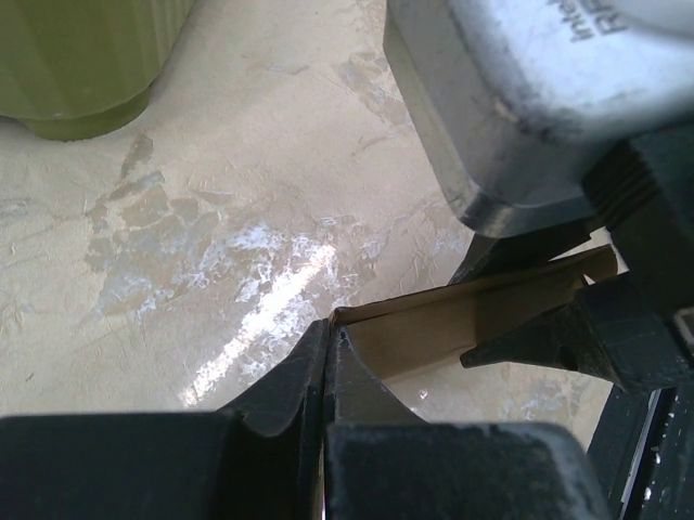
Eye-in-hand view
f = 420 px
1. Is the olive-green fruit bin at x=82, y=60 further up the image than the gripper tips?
Yes.
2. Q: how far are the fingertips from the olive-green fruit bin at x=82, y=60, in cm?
17.6cm.
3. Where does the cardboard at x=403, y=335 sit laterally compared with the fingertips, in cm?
Right by 2.7cm.
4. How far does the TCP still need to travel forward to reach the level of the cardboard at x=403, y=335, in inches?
0.2in.
